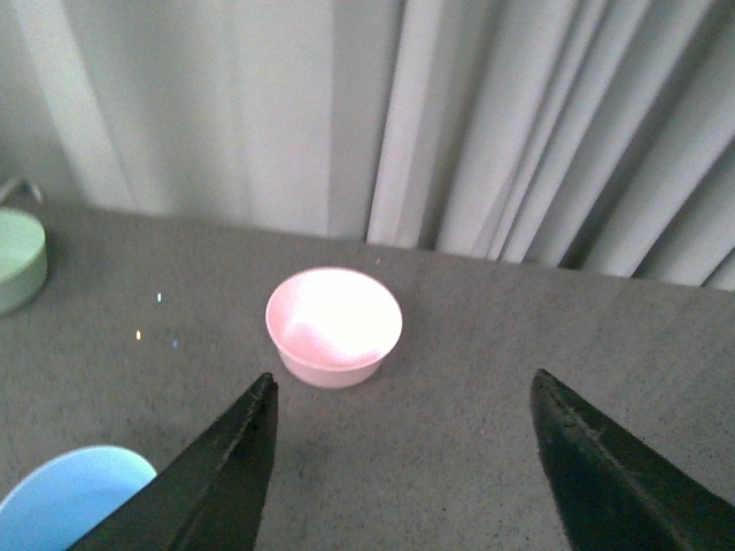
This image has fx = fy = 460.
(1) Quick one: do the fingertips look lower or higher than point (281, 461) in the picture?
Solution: Higher.
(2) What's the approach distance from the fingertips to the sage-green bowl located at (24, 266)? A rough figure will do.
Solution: 28 centimetres.
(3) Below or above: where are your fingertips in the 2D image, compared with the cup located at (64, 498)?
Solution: Above.
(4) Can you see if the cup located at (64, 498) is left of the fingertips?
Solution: Yes.
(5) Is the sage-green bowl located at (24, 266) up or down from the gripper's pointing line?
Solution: Down.
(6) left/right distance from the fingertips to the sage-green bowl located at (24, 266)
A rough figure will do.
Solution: Left: 32 centimetres.
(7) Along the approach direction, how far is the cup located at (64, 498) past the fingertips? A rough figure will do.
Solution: 8 centimetres.
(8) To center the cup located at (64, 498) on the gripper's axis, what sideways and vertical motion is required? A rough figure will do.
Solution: Left: 17 centimetres / down: 16 centimetres.
